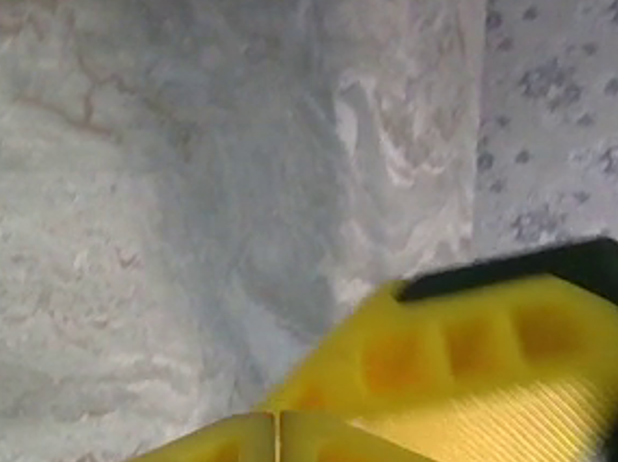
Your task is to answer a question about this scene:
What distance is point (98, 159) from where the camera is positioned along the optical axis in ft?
0.832

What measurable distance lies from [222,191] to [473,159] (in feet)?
1.076

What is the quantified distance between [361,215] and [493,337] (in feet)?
1.001

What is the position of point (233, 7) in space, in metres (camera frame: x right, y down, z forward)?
(-0.028, -0.084, 0.311)

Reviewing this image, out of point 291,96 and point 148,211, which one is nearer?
point 148,211

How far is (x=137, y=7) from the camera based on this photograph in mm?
261

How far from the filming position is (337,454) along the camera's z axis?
0.270 ft

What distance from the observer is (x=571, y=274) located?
0.456 ft

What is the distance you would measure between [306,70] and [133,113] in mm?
122

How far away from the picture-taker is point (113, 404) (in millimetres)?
274

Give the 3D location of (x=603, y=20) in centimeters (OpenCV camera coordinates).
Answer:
(22.9, -16.4, 65.9)

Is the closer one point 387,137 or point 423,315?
point 423,315

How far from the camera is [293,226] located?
1.226 ft

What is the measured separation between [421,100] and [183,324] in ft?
0.833

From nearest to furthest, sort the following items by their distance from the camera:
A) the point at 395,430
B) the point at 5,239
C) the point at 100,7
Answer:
the point at 395,430
the point at 5,239
the point at 100,7

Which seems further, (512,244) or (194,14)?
(512,244)

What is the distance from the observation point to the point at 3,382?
0.754 ft

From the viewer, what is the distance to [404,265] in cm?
50.2

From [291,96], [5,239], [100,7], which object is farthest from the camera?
[291,96]

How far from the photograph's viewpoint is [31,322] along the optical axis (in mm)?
236

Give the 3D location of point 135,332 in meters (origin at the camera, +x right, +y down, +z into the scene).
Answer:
(-0.057, 0.033, 0.281)

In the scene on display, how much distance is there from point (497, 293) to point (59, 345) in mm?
152

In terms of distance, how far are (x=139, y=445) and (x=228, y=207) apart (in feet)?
0.299
